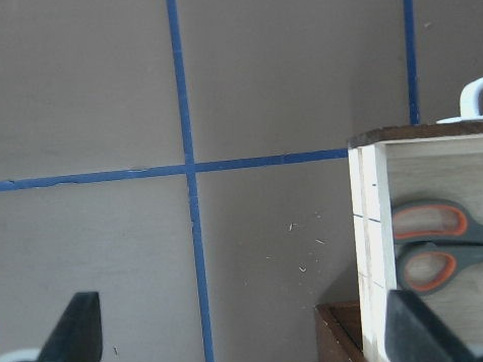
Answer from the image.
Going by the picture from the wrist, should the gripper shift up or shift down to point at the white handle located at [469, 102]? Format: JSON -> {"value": "up"}
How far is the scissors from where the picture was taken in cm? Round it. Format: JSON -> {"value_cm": 38}
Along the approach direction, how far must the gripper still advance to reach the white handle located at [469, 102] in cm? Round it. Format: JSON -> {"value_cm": 21}
